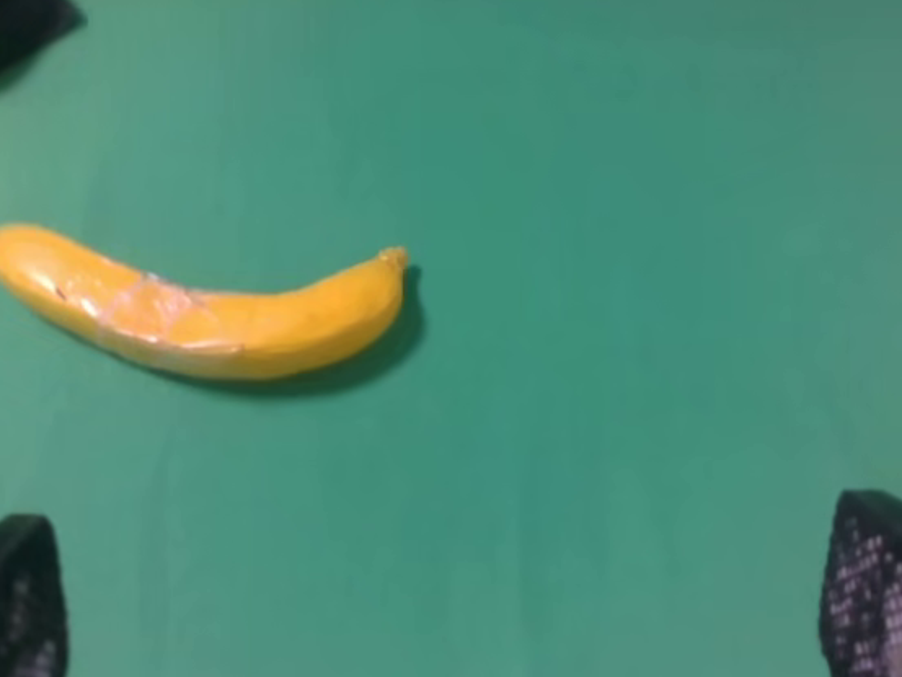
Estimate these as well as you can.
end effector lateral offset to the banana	3.5 inches to the left
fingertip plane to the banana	10.4 inches
